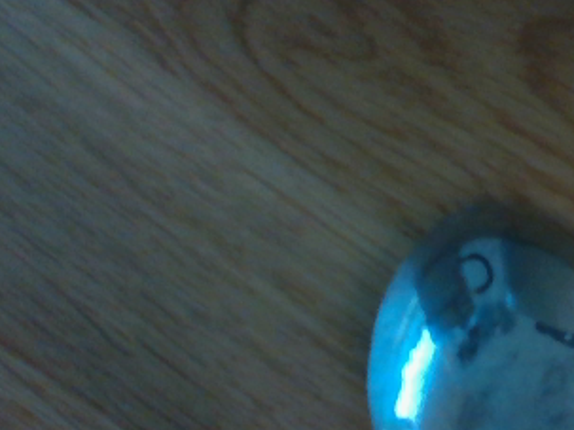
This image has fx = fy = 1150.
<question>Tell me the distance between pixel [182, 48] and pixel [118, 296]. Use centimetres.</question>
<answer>4.3</answer>
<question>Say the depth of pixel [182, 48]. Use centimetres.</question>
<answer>19.8</answer>
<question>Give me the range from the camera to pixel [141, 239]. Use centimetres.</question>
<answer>19.1</answer>
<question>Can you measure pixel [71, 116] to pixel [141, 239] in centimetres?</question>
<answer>2.4</answer>
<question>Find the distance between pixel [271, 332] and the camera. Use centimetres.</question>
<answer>18.6</answer>
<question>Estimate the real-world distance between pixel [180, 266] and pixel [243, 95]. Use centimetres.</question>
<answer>3.1</answer>
